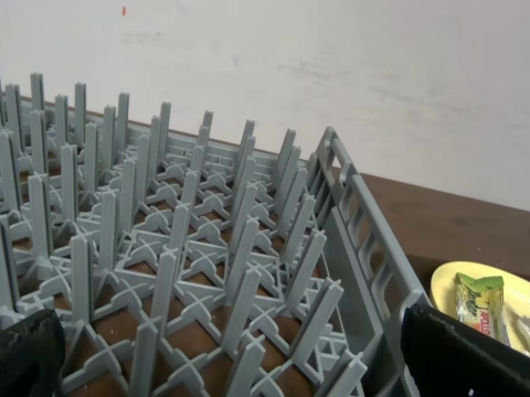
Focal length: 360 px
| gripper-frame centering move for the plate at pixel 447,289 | right 0.23 m, down 0.18 m |
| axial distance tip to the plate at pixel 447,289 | 0.22 m |
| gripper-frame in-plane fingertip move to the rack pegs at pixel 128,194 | left 0.09 m, down 0.07 m |
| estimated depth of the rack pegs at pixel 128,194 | 0.32 m |
